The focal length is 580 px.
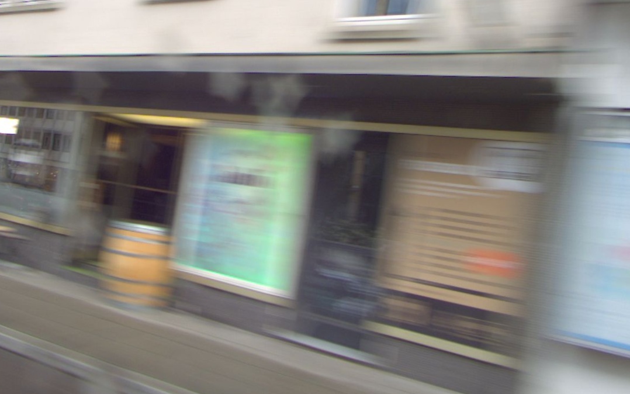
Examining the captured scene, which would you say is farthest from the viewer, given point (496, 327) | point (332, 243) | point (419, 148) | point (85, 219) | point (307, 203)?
point (85, 219)

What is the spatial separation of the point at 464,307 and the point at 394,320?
2.11 feet

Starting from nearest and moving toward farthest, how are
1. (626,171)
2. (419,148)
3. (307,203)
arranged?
1. (626,171)
2. (419,148)
3. (307,203)

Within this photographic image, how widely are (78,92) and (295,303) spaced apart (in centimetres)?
436

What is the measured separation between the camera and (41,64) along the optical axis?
276 inches

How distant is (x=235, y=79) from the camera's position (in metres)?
5.97

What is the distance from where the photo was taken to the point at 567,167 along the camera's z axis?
5097mm

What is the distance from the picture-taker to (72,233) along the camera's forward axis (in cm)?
766

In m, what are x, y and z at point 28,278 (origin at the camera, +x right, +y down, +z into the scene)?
(-3.77, 1.04, 7.15)

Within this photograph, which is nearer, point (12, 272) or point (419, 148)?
point (419, 148)

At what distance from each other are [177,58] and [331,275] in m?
2.78

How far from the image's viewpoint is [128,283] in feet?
20.3

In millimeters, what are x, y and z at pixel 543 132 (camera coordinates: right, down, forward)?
(1921, -530, 5289)

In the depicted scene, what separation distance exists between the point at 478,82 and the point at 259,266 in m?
2.84

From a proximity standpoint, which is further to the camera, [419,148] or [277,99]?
[277,99]

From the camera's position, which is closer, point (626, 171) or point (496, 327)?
point (626, 171)

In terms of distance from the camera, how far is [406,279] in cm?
559

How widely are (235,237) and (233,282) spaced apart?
48 centimetres

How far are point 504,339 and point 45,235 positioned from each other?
6.07 m

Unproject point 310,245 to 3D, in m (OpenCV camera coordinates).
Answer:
(-0.07, 0.52, 6.42)

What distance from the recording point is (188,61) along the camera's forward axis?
19.6 feet

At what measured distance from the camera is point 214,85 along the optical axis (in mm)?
6453

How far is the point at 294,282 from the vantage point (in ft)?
20.4
